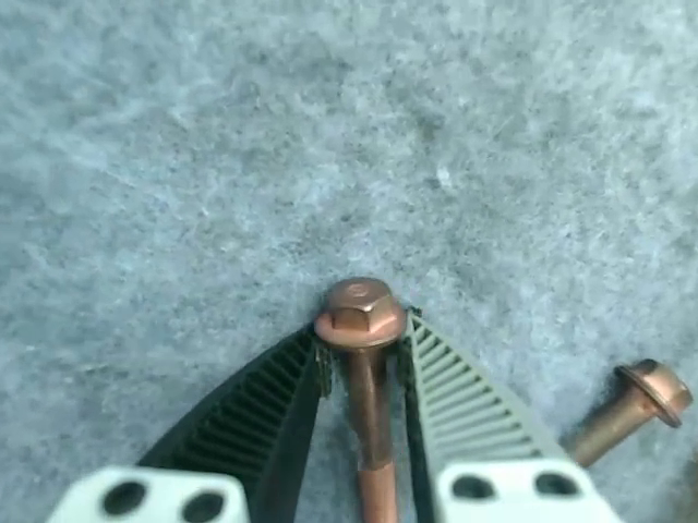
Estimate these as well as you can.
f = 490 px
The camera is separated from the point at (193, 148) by 10 cm.
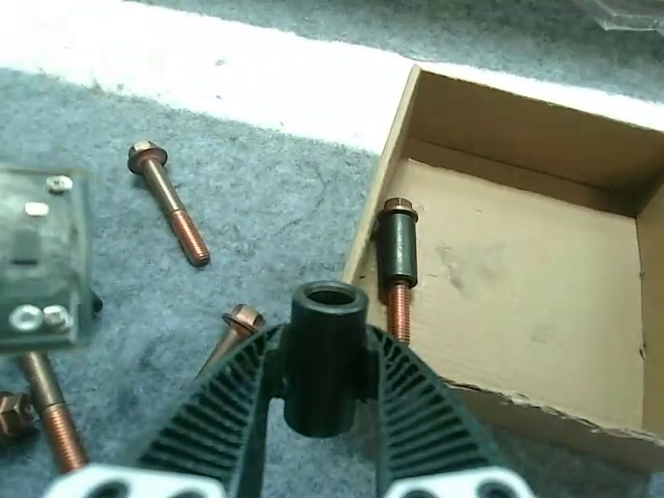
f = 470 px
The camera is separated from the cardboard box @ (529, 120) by 25 cm.
